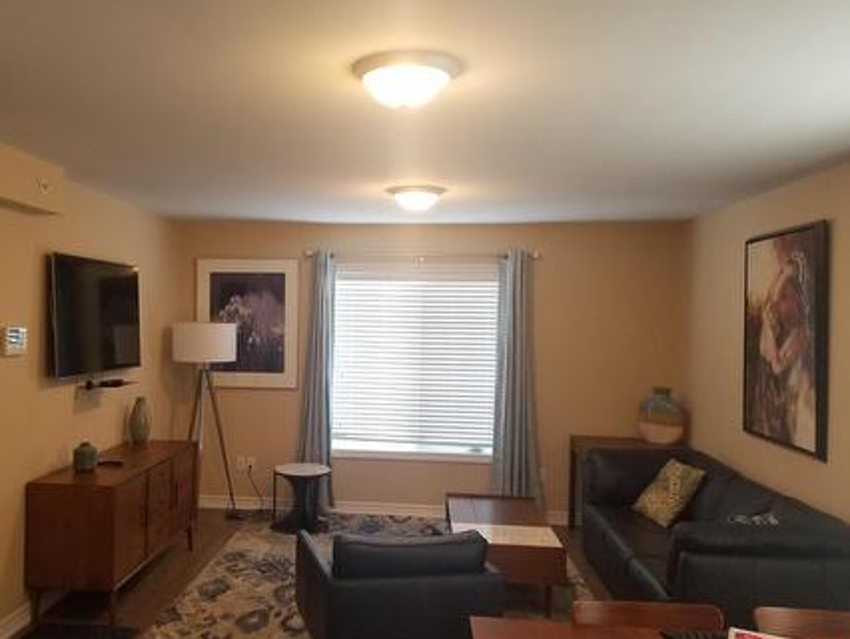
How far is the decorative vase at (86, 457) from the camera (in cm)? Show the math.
Edge pixels: (85, 441), (85, 473)
Actual size ≈ 18.5 cm
Size in the image = 473 − 441 = 32 px
Focal length ≈ 670 px
Distance = focal length × actual size / size in the image = 670 × 18.5 / 32 = 387.3 cm
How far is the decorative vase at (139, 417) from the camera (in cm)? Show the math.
Edge pixels: (139, 396), (139, 444)
Actual size ≈ 33.8 cm
Size in the image = 444 − 396 = 48 px
Distance = focal length × actual size / size in the image = 670 × 33.8 / 48 = 471.8 cm
